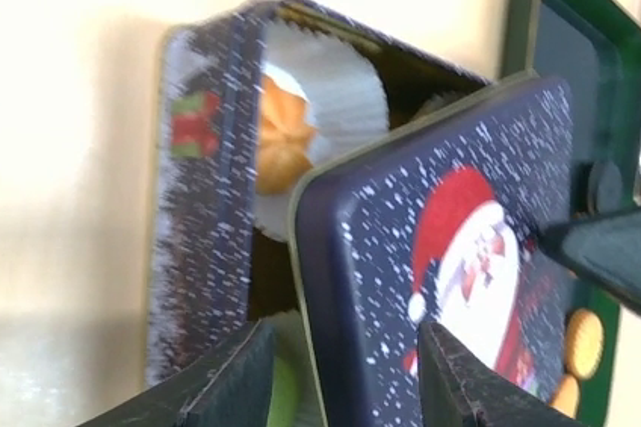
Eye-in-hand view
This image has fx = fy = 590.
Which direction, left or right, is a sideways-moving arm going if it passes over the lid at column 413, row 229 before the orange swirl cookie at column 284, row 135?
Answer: Left.
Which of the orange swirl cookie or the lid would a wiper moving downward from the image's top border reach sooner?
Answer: The orange swirl cookie.
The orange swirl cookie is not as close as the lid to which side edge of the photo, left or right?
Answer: Right.
